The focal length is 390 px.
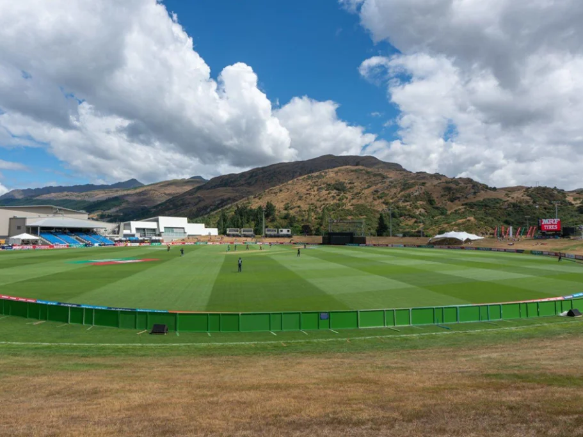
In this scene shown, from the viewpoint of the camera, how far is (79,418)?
25.8ft

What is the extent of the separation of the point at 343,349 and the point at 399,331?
5.27 m

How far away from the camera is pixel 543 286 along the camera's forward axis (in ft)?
122

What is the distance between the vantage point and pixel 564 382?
1145cm

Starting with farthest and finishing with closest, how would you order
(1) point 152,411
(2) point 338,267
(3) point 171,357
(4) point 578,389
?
(2) point 338,267 > (3) point 171,357 > (4) point 578,389 > (1) point 152,411

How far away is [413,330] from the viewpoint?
70.6ft

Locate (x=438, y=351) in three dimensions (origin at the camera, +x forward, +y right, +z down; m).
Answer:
(16.80, 5.84, 5.41)

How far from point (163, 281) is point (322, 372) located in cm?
2558

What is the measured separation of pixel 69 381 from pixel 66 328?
9962 mm

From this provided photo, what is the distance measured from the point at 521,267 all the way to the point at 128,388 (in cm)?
5242

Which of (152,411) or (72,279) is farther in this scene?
(72,279)

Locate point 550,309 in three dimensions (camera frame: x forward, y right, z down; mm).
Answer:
(26472, 15741, 5670)

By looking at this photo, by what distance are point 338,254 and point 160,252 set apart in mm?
33922

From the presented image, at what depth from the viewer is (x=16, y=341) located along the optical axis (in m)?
16.6

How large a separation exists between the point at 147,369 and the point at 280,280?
24221 millimetres

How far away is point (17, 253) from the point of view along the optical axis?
69279mm

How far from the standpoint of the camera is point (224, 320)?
1989 centimetres

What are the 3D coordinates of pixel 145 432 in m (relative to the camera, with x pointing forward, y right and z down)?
(7.36, -2.86, 4.19)

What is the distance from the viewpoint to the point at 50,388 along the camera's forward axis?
10.0 metres

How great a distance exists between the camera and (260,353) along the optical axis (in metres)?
16.2

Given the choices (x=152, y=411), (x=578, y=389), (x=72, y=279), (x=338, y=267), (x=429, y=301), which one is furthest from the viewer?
(x=338, y=267)

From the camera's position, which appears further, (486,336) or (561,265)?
(561,265)
